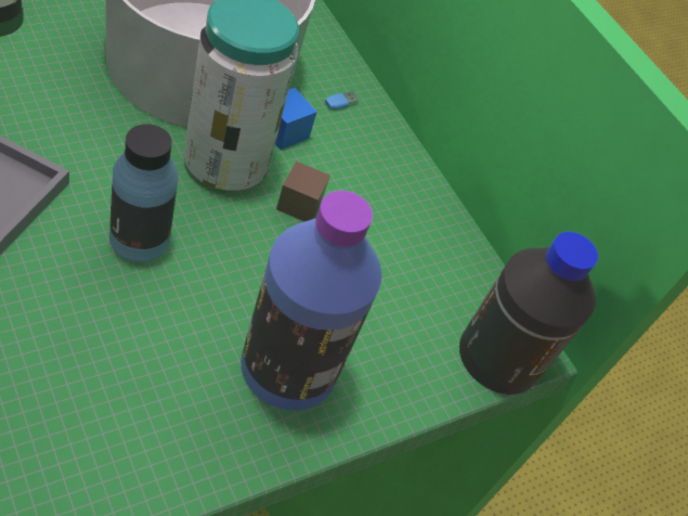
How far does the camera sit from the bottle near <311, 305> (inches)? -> Depth: 20.2 in.
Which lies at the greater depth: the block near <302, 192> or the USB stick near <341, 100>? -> the USB stick
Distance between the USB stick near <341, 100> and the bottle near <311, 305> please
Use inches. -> Around 13.1 in.
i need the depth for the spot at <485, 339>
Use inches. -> Depth: 24.8 in.
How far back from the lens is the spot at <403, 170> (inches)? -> Its depth is about 30.4 in.
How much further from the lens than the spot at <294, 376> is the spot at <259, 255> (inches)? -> It's 4.3 in farther away.
